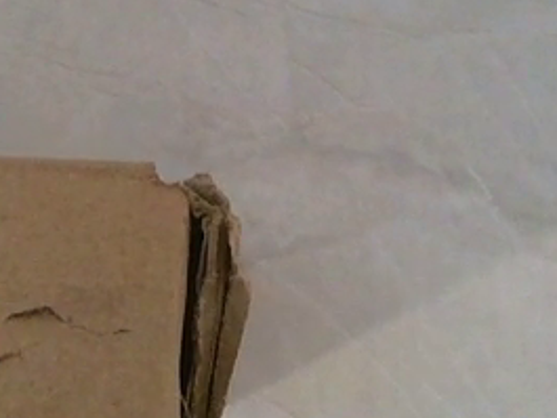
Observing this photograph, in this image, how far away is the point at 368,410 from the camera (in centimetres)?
25.0

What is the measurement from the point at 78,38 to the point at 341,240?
0.11 m

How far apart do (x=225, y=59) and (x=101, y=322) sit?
0.19 meters

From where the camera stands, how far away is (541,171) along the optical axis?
253 mm

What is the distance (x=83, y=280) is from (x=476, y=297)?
183 millimetres

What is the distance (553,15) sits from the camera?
0.26 metres

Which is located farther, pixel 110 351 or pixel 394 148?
pixel 394 148

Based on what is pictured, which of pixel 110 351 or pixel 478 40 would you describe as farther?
pixel 478 40

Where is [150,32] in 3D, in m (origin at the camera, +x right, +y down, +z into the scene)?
(-0.041, -0.057, 0.263)

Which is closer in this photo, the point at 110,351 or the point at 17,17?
the point at 110,351

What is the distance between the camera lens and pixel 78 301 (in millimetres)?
84

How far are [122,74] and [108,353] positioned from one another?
0.19 meters

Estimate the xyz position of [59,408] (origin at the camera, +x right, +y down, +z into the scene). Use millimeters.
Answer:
(-21, 19, 76)

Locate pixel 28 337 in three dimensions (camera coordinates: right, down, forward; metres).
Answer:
(-0.026, 0.013, 0.082)

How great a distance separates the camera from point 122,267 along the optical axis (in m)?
0.09

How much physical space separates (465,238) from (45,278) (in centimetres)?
18.4

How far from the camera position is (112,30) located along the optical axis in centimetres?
26.4

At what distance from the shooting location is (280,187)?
0.26 metres

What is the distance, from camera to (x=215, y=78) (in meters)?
0.26

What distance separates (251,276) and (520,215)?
81 millimetres

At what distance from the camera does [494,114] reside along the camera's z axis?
10.03 inches
